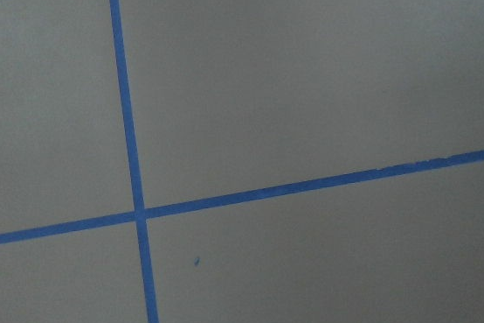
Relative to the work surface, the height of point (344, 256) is 0.0 cm.
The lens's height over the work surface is 39.6 cm.
